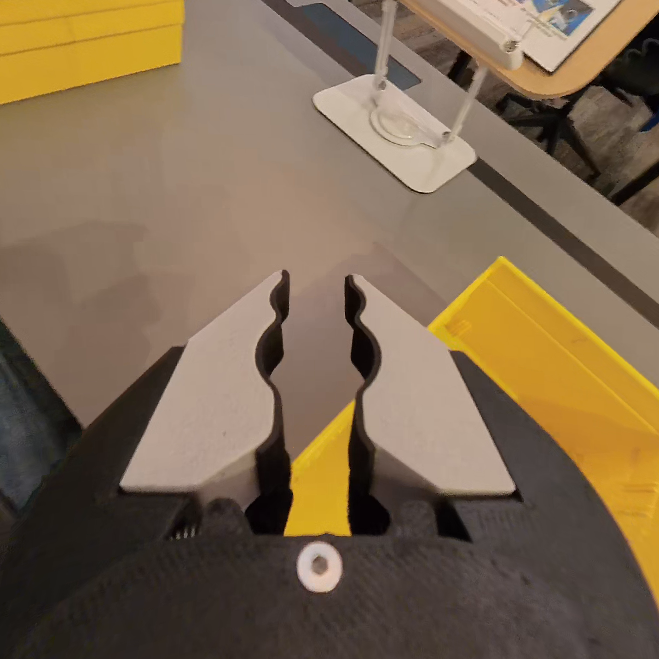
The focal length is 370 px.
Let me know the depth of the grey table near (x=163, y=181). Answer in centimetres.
39.1

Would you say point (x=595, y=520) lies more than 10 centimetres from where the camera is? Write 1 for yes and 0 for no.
0

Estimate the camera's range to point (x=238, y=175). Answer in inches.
16.7

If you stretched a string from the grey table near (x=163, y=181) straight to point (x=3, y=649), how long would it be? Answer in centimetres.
42.5

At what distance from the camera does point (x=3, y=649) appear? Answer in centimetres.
4.6

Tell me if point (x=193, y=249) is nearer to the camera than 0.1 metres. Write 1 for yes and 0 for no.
0

